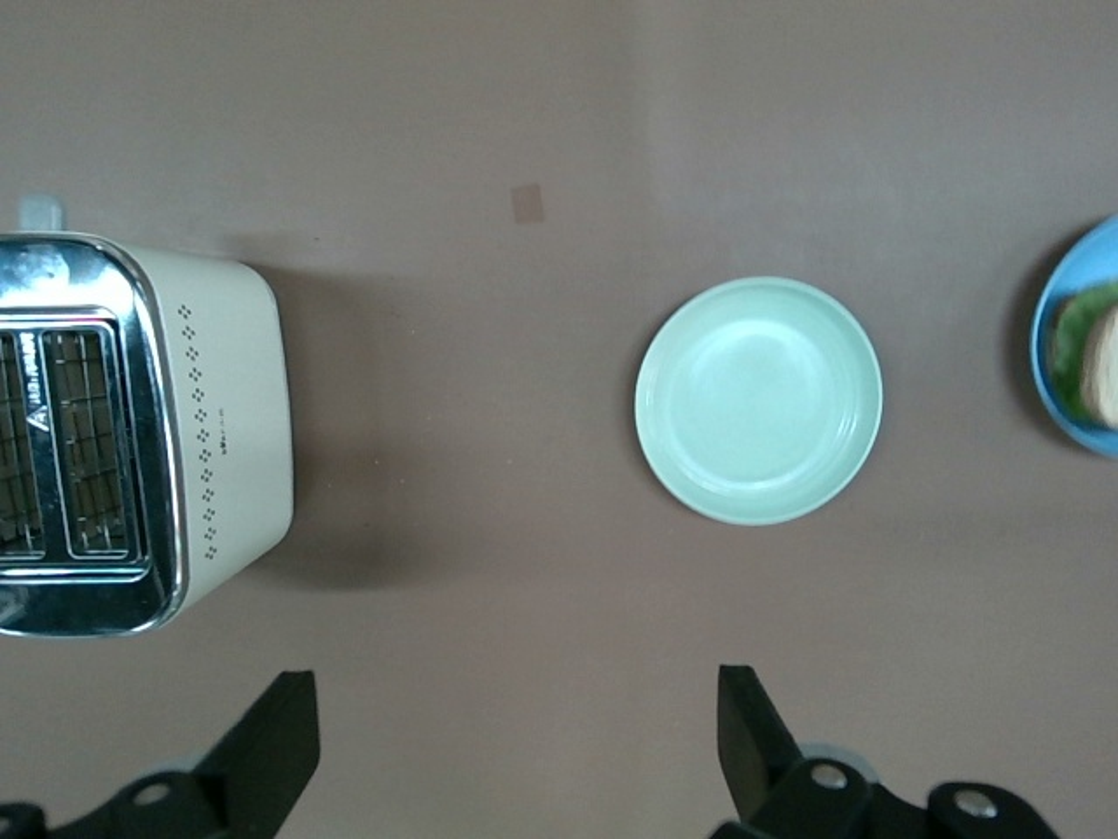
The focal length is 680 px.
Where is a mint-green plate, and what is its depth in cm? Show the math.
Position in the image: (759, 383)
Edges: (636, 401), (881, 401)
Size in pixels = 881 - 636 = 245 px
Real size ≈ 19.8 cm
Depth = focal length × real size / size in pixels = 680 × 19.8 / 245 = 55.0 cm
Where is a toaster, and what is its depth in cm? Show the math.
Position in the image: (145, 418)
Edges: (146, 249), (146, 628)
Size in pixels = 628 - 249 = 379 px
Real size ≈ 23.5 cm
Depth = focal length × real size / size in pixels = 680 × 23.5 / 379 = 42.2 cm
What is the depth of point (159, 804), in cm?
10.0
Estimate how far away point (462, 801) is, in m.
0.634
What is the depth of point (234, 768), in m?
0.114
